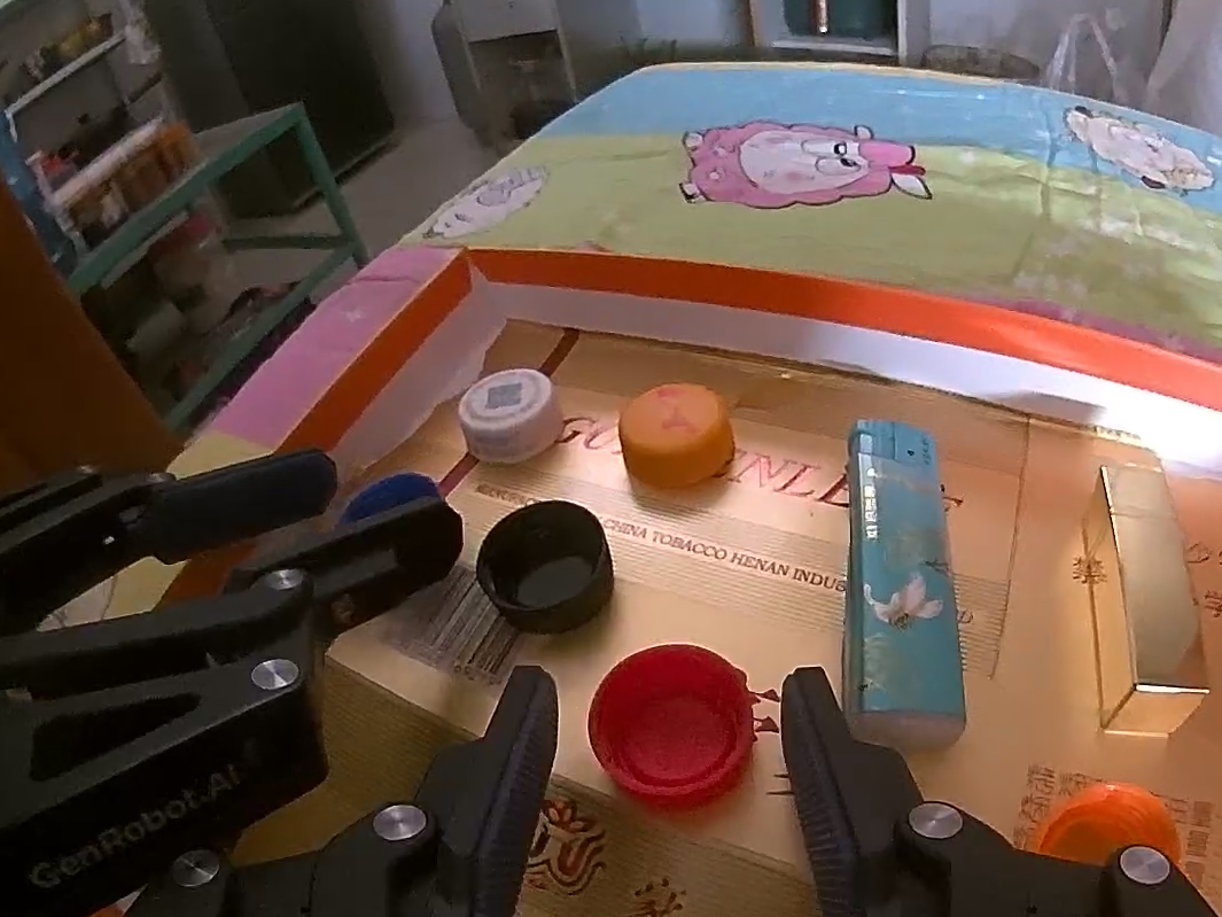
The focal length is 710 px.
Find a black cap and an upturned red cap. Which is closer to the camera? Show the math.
Black cap: at (545, 569), depth ~ 16.3 cm
Upturned red cap: at (671, 739), depth ~ 13.2 cm
Depths: 13.2 < 16.3
Answer: upturned red cap
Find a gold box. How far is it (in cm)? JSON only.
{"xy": [1147, 596], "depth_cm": 11.9}
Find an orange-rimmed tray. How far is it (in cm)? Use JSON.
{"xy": [929, 315], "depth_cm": 17.3}
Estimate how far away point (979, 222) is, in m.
0.251
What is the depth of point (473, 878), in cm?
7.1
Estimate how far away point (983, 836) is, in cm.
7.3
